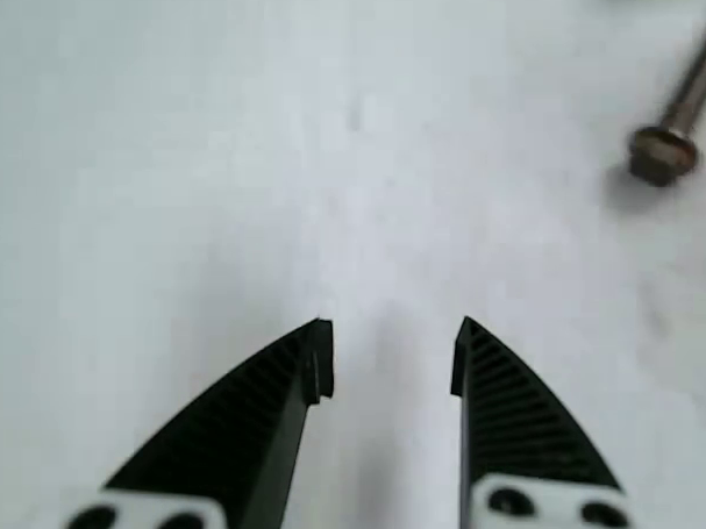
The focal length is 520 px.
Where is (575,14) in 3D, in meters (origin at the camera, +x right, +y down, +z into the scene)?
(0.081, -0.091, 0.190)

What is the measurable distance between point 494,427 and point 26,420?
0.667ft

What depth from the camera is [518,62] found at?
197 millimetres

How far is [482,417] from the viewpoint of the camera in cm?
9.5

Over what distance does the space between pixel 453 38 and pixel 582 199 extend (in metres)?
0.091

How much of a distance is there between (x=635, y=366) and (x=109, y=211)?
0.223m

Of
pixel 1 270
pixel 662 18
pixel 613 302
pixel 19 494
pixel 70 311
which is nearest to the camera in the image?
pixel 613 302

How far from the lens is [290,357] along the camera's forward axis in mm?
115

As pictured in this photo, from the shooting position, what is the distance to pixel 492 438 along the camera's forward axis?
0.089 m

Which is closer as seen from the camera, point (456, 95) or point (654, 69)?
point (654, 69)

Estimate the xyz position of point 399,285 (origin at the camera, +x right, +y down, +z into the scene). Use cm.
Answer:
(1.6, 0.7, 17.8)

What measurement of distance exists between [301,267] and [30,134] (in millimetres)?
203

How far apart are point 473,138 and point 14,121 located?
26.7 cm

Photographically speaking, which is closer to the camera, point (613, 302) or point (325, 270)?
point (613, 302)

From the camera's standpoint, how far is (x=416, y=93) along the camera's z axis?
20.9 centimetres

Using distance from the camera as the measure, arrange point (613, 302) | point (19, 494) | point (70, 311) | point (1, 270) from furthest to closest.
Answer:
1. point (1, 270)
2. point (70, 311)
3. point (19, 494)
4. point (613, 302)

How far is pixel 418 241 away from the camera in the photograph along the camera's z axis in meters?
0.181

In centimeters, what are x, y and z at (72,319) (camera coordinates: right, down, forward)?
(-12.1, 2.4, 22.8)

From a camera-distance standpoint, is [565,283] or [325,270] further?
[325,270]

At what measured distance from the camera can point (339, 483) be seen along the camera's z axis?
0.163 meters

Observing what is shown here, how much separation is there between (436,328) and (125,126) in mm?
195

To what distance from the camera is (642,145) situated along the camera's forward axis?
15.8 centimetres

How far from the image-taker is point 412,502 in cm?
15.3
